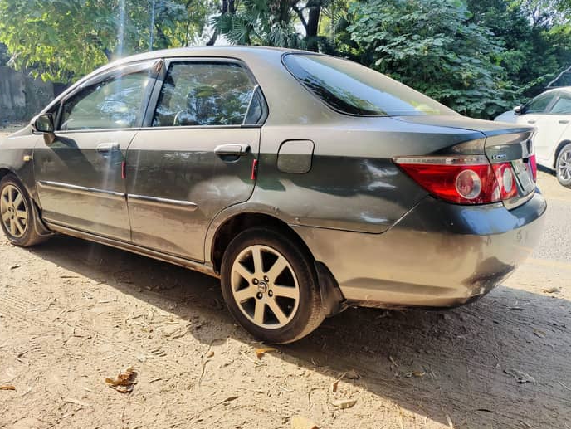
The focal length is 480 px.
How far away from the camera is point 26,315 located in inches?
119

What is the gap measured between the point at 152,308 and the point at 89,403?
41.3 inches

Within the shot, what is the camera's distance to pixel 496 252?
2.24 meters

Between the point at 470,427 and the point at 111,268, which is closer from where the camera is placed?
the point at 470,427

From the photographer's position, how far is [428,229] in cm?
216

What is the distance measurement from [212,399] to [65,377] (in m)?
0.78

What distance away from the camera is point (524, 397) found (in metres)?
2.34

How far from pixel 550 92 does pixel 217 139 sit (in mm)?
7974

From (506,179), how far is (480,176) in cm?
24

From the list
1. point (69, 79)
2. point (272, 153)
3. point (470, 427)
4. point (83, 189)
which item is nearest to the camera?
point (470, 427)

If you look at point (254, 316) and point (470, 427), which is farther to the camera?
point (254, 316)

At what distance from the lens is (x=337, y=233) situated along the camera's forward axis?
2353 millimetres

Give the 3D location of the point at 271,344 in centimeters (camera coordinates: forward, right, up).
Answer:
(275, -8, -75)

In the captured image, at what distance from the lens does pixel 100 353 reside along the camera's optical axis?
2615 millimetres

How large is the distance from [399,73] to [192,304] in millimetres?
11762

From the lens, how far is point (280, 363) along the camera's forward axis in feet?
8.51

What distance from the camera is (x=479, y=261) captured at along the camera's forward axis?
86.0 inches

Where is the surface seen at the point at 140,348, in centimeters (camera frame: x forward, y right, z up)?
(269, -82, -76)

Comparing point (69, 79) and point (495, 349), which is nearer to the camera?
point (495, 349)

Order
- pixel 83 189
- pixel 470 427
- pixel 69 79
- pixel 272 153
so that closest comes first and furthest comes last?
pixel 470 427, pixel 272 153, pixel 83 189, pixel 69 79

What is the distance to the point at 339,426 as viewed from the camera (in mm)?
2097

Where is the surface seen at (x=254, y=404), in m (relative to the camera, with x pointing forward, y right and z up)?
(2.24, -0.15, -0.89)

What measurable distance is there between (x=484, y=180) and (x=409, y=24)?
12.4 metres
